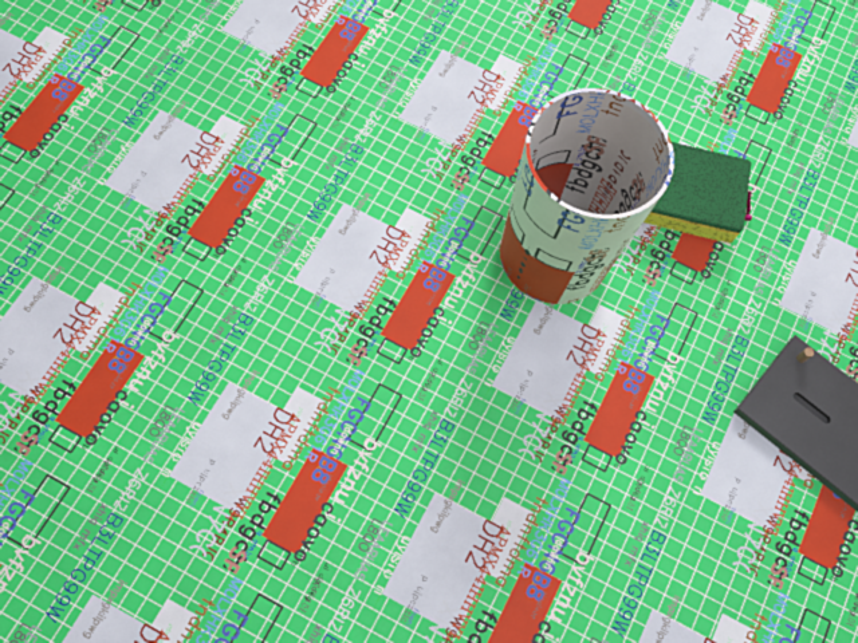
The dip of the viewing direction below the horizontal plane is 68 degrees.
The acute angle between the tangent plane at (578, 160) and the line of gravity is 2 degrees.
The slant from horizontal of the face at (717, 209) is 0 degrees.
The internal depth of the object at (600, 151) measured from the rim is 14 centimeters.
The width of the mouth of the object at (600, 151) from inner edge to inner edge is 8 centimeters.
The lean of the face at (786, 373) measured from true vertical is 90 degrees.
